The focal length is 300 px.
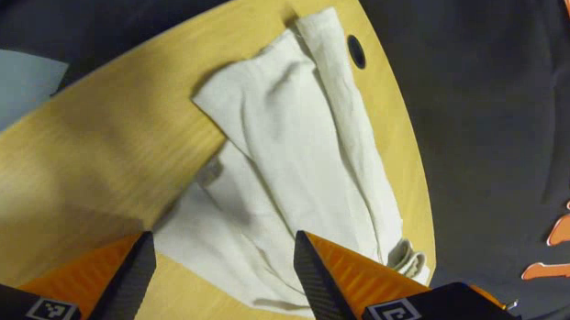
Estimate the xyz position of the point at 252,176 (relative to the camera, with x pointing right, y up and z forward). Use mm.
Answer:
(-21, -13, 196)

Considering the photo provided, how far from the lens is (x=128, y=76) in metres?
0.135

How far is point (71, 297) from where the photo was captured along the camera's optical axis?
69 mm

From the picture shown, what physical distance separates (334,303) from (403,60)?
53.7 centimetres

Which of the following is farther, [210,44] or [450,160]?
[450,160]

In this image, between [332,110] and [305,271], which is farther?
[332,110]

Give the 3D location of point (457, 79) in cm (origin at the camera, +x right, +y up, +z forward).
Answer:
(33.6, 15.2, 47.0)

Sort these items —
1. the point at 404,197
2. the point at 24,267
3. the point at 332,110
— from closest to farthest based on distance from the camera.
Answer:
the point at 24,267, the point at 332,110, the point at 404,197

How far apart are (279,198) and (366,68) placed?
0.306 m

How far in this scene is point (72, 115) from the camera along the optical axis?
0.366 ft

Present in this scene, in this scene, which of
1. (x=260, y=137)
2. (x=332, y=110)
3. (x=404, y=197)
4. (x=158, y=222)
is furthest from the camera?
(x=404, y=197)

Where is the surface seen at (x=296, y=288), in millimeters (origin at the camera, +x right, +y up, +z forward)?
(15, -125, 230)

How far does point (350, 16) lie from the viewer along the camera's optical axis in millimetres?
399

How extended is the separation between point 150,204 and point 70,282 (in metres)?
0.072

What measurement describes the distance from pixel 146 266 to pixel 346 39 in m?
0.382

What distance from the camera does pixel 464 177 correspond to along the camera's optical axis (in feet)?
2.081

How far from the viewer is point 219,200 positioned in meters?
0.176

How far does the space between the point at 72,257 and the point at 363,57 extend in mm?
442

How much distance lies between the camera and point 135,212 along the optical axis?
0.450ft

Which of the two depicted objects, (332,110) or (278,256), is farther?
(332,110)

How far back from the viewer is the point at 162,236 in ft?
0.483

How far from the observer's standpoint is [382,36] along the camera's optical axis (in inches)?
19.19

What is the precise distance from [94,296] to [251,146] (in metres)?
0.142
